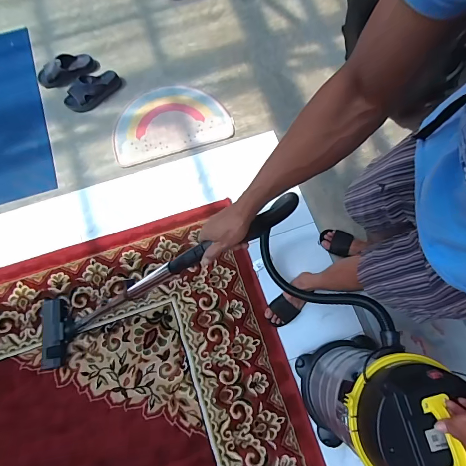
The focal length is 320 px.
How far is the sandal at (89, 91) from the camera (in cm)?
138.0
